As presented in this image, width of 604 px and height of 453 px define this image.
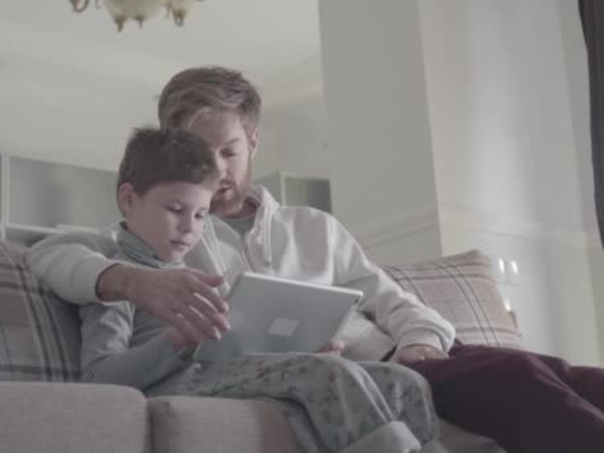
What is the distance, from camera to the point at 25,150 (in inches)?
213

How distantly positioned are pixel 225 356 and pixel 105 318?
6.5 inches

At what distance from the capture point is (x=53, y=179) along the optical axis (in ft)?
18.1

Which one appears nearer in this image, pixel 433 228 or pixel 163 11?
pixel 433 228

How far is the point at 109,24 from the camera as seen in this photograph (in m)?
4.85

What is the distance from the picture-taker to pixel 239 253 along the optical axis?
65.6 inches

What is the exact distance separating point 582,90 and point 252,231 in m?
2.16

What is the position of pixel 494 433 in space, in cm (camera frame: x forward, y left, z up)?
(116, -22, -24)

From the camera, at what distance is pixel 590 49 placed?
3332mm

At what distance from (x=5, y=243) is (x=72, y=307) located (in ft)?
0.48

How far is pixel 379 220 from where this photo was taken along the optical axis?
3.31m

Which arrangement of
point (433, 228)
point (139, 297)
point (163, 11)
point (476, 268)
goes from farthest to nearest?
point (163, 11)
point (433, 228)
point (476, 268)
point (139, 297)

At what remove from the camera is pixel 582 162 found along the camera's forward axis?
3.49m

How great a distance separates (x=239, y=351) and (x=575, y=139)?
246cm

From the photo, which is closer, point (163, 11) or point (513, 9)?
point (513, 9)

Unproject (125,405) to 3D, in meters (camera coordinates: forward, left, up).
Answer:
(0.93, 0.16, -0.16)

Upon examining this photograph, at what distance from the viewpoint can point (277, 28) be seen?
16.3 feet

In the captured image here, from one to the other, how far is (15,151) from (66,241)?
414 cm

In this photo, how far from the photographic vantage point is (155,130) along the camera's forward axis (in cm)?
152

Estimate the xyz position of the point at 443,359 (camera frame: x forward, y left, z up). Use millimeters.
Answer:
(1248, -174, -164)

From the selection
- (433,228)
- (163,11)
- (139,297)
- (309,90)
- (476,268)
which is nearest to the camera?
(139,297)

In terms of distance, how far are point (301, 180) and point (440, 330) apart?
15.0 ft

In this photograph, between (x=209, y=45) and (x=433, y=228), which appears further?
(x=209, y=45)
